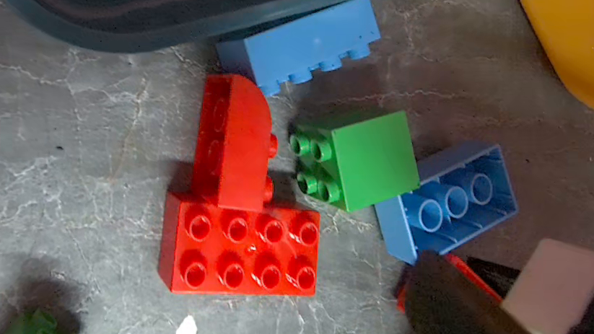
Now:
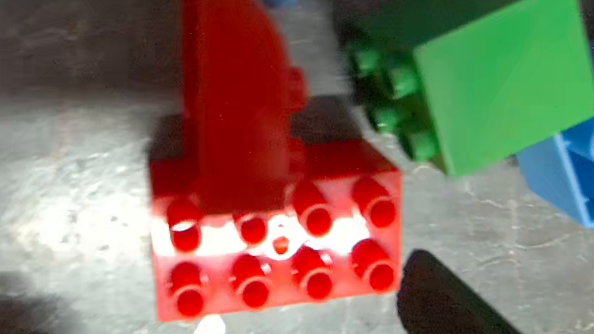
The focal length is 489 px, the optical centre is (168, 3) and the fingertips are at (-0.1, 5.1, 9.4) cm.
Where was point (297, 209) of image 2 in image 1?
[261, 223]
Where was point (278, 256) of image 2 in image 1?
[249, 253]
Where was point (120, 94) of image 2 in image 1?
[158, 142]
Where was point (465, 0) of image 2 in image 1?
[355, 116]
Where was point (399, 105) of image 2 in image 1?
[320, 171]
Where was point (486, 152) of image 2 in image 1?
[366, 198]
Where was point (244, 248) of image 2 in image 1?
[231, 244]
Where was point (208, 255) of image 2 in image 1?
[209, 245]
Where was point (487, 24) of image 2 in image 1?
[367, 125]
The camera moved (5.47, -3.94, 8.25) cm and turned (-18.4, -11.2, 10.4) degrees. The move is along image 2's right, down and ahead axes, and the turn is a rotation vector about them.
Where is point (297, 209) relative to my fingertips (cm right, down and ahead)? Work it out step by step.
In image 1: (261, 223)
Lens distortion: small
With the camera's turn undone = (261, 223) rotated by (18.4, 11.2, -10.4) degrees = (378, 33)
Shift in y = 33 − 209 = -176 px
Pixels from centre = 33 − 3 = 30 px
Depth = (focal length × move down − pixels from centre × move ahead) / shift = (489 × (-3.94) − 30 × 8.25) / (-176) = (-1926.66 − 247.5) / (-176) = -2174.16 / (-176) = 12.4 cm
Right of the camera ≈ 3.3 cm
Down from the camera ≈ 4.9 cm
Offset = (right, down, depth) − fingertips = (3.3, 4.9, 12.4) − (-0.1, 5.1, 9.4) = (3.4, -0.2, 3.0) cm
Between the fingers? no
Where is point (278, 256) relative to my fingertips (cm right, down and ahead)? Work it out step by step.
In image 1: (249, 253)
Lens distortion: small
With the camera's turn undone = (249, 253) rotated by (18.4, 11.2, -10.4) degrees = (368, 61)
Shift in y = 61 − 256 = -195 px
Pixels from centre = 61 − 3 = 58 px
Depth = (focal length × move down − pixels from centre × move ahead) / shift = (489 × (-3.94) − 58 × 8.25) / (-195) = (-1926.66 − 478.5) / (-195) = -2405.16 / (-195) = 12.3 cm
Right of the camera ≈ 2.8 cm
Down from the camera ≈ 6.0 cm
Offset = (right, down, depth) − fingertips = (2.8, 6.0, 12.3) − (-0.1, 5.1, 9.4) = (2.9, 0.9, 2.9) cm
Between the fingers? no
